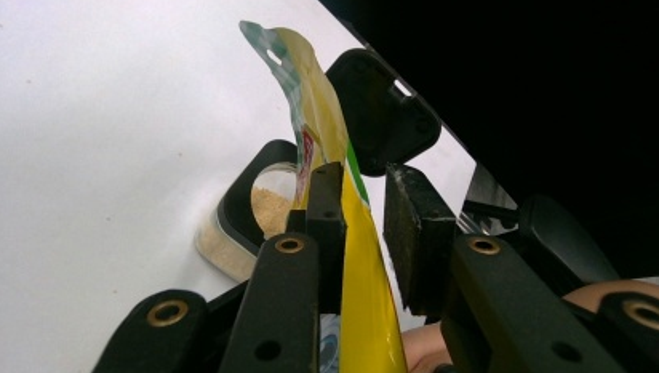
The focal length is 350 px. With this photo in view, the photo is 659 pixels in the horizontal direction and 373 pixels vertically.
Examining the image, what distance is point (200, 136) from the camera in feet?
0.944

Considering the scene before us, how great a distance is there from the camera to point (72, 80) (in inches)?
9.90

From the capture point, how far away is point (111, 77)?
267 mm

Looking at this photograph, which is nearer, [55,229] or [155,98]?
[55,229]

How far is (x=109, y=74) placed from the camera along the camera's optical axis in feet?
0.875

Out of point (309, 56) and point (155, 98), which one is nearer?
point (309, 56)

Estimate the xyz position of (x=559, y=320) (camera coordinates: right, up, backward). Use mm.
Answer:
(36, -21, -54)

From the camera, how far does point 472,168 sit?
0.476m

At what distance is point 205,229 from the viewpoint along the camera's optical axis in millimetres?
250

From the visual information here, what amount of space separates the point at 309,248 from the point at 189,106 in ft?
0.854

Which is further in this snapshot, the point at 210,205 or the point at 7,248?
the point at 210,205

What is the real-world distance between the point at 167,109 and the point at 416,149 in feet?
0.663

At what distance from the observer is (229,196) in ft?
0.651

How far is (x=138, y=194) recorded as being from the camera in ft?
0.812

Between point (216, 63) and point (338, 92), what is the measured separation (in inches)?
6.79

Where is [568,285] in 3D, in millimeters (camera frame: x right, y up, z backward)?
(271, -113, -390)

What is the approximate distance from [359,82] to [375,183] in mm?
191

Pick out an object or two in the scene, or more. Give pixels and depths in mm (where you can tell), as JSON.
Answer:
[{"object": "container", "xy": [231, 236], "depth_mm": 201}, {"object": "bag", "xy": [362, 300]}]
